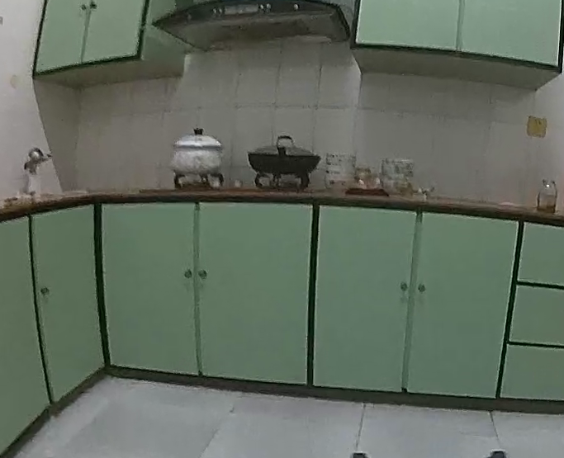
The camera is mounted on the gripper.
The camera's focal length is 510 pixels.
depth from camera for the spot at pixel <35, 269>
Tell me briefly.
The spot at pixel <35, 269> lies at roughly 1.67 m from the camera.
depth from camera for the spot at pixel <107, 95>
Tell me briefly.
The spot at pixel <107, 95> lies at roughly 2.59 m from the camera.
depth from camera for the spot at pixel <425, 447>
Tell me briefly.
The spot at pixel <425, 447> lies at roughly 1.50 m from the camera.
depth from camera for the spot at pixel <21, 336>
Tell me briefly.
The spot at pixel <21, 336> lies at roughly 1.57 m from the camera.
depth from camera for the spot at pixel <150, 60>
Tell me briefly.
The spot at pixel <150, 60> lies at roughly 2.16 m from the camera.
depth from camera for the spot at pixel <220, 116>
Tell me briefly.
The spot at pixel <220, 116> lies at roughly 2.44 m from the camera.
